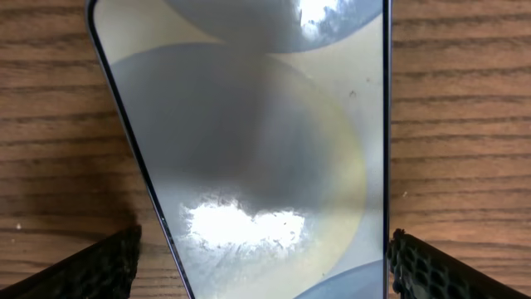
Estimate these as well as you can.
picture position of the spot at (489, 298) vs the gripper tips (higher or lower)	lower
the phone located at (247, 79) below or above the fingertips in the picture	above
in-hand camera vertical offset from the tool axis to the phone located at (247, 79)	5.7 centimeters up
